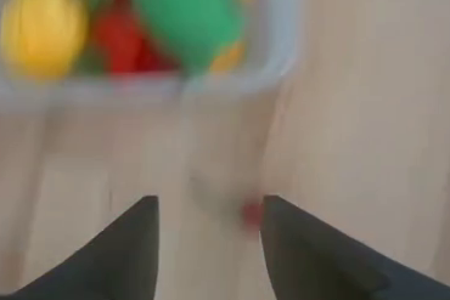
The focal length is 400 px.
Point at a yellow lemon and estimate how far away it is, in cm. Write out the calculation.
Pixel: (41, 26)
Edge pixels: (1, 19), (87, 26)
Apparent span = √((87 - 1)² + (26 - 19)²) = 86 px
Real span ≈ 4.4 cm
Distance = focal length · real span / apparent span = 400 · 4.4 / 86 = 20.5 cm
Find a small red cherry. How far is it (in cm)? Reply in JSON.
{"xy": [251, 213], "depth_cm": 23.9}
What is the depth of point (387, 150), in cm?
23.7
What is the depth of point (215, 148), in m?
0.243
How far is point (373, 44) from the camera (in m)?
0.242
